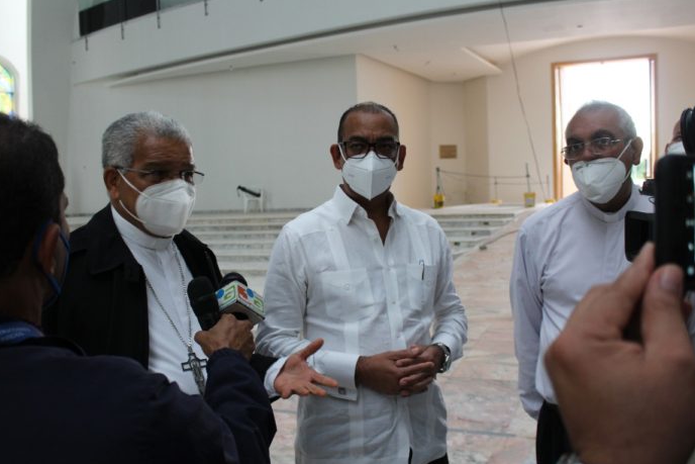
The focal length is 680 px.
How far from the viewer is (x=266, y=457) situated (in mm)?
1233

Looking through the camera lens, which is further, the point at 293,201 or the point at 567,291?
the point at 293,201

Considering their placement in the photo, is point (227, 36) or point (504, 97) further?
point (504, 97)

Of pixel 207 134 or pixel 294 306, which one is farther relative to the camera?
pixel 207 134

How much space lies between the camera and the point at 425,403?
2177 millimetres

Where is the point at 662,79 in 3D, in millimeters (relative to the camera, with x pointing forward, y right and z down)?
(16551, 7581, -3674)

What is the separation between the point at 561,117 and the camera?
18.1 meters

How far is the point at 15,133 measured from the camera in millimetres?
985

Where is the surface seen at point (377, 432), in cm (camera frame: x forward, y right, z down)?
(206, 9, 61)

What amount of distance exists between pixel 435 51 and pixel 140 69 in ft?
24.3

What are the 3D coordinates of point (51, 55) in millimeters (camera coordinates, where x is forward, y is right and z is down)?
(18712, -8242, -4913)

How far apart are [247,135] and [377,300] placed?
49.1 feet

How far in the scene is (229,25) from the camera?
14606mm

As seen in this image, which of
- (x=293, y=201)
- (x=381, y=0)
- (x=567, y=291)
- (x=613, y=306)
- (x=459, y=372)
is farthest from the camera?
(x=293, y=201)

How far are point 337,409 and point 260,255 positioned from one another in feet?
32.9

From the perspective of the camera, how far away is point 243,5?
46.9 ft

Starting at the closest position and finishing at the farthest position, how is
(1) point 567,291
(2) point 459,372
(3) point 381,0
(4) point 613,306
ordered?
(4) point 613,306 < (1) point 567,291 < (2) point 459,372 < (3) point 381,0

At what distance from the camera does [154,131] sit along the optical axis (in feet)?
6.28

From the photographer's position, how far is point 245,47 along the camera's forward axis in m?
14.7

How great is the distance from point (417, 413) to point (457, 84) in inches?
713

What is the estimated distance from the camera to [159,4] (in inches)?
633

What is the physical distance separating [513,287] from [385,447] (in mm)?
752

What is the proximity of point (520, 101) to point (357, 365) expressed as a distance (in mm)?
17201
